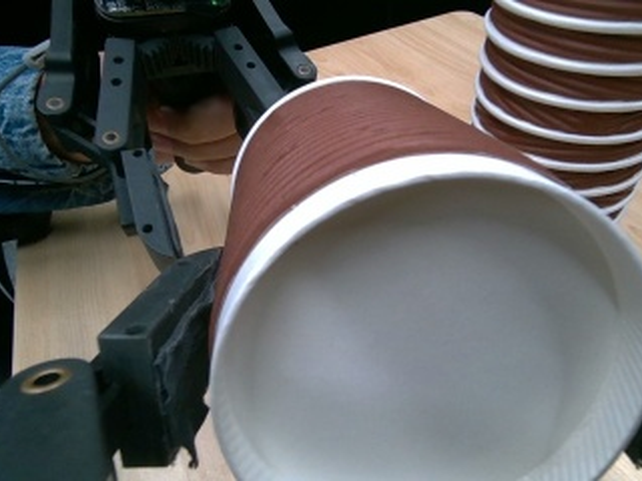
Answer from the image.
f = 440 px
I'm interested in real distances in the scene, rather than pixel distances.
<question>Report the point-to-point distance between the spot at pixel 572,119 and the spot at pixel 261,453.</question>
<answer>0.168 m</answer>
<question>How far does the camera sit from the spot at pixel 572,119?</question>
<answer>0.167 m</answer>
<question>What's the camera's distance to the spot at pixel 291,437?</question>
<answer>0.070 m</answer>
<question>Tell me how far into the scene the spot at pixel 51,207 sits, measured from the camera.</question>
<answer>0.341 m</answer>
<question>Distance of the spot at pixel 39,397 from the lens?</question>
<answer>0.058 m</answer>
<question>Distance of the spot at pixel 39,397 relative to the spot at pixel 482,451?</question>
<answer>0.067 m</answer>
